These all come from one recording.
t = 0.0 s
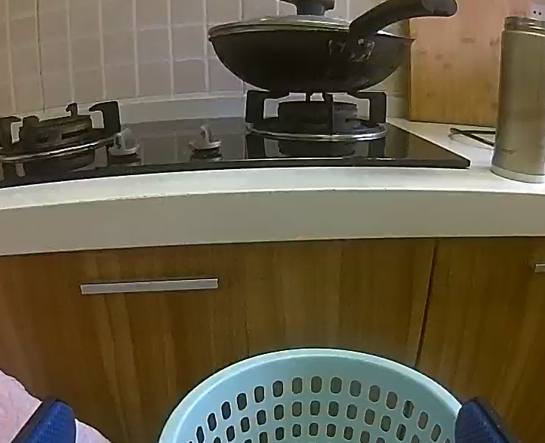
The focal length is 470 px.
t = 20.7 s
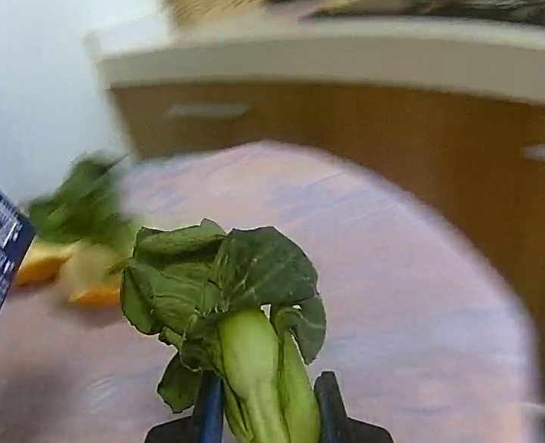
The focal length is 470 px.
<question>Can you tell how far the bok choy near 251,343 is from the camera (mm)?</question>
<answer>108 millimeters</answer>
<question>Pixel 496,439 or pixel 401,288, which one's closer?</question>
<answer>pixel 496,439</answer>
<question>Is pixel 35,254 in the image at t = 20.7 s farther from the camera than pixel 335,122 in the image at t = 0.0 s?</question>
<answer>no</answer>
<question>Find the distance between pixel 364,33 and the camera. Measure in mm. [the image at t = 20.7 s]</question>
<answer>409 millimeters</answer>
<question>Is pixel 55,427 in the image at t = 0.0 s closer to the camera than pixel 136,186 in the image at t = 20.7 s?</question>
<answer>yes</answer>
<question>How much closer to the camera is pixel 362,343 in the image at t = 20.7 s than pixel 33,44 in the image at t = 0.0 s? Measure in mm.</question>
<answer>646 millimeters</answer>
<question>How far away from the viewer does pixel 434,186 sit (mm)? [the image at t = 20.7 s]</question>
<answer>460 millimeters</answer>
